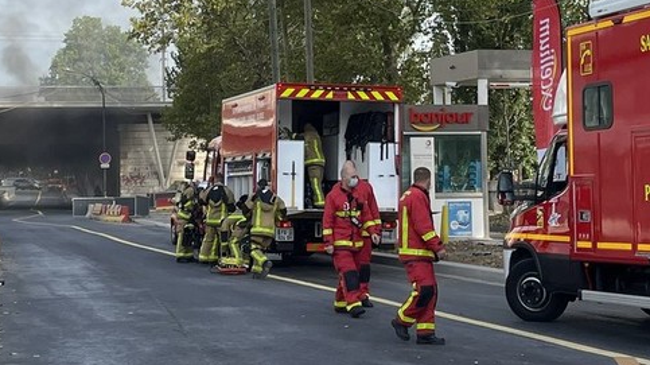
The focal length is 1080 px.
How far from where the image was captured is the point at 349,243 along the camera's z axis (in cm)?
1230

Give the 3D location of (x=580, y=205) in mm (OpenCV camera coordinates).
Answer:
(2567, 230, 10804)

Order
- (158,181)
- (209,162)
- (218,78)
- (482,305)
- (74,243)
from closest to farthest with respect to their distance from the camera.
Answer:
1. (482,305)
2. (209,162)
3. (74,243)
4. (218,78)
5. (158,181)

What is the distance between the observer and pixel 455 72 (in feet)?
76.4

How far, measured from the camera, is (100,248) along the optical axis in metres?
26.1

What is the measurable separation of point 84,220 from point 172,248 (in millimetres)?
26170

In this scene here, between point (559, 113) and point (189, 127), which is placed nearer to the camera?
point (559, 113)

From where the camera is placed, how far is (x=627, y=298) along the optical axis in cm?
1035

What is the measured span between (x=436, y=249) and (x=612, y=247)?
1703mm

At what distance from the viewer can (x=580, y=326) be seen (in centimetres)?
1150

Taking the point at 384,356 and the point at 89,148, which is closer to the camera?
the point at 384,356

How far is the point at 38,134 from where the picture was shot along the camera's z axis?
69368 millimetres

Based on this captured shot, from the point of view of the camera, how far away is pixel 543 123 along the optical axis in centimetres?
1717

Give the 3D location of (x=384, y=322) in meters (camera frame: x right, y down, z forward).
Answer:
(0.65, 1.54, 11.85)

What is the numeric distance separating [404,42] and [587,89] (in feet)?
73.3

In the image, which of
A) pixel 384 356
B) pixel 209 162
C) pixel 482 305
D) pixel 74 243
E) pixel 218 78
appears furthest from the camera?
pixel 218 78

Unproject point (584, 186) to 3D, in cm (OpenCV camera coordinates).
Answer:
(260, 4, 1076)

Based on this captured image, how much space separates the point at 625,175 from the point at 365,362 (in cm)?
314

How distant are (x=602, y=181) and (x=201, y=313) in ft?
16.4

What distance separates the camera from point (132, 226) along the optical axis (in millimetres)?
41954

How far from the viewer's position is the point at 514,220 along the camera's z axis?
1214cm

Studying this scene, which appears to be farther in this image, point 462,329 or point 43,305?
point 43,305

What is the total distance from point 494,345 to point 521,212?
2277mm
